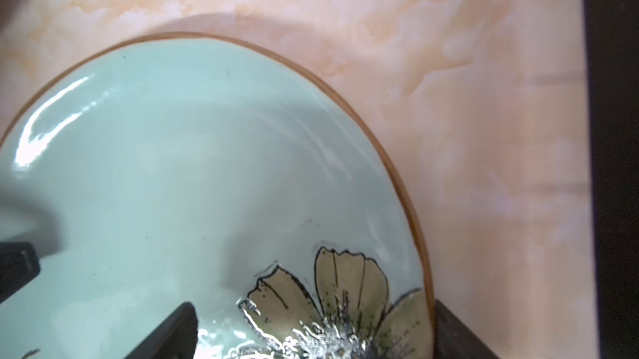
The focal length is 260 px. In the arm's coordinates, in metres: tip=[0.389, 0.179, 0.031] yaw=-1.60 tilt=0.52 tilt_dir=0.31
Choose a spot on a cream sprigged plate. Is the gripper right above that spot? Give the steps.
Cream sprigged plate: pixel (189, 174)
Going straight down, the gripper lands at: (308, 303)
Error right in the picture ≈ -0.051 m
Error up in the picture ≈ 0.050 m
Picture right, in the arm's axes = (cos(yaw), sin(yaw)) = (cos(-1.60), sin(-1.60)) = (-0.029, -1.000)
Picture up, in the arm's axes = (-sin(yaw), cos(yaw)) = (1.000, -0.029)
Move = error right × picture right + error up × picture up = -0.051 × (-0.029, -1.000) + 0.050 × (1.000, -0.029) = (0.051, 0.050) m
Target = tip + move = (0.389, 0.179) + (0.051, 0.050) = (0.440, 0.229) m
Distance to move = √(0.051² + 0.050²) = 0.071 m
Lined up (within 0.02 m)? 0.071 ≥ 0.02, so no
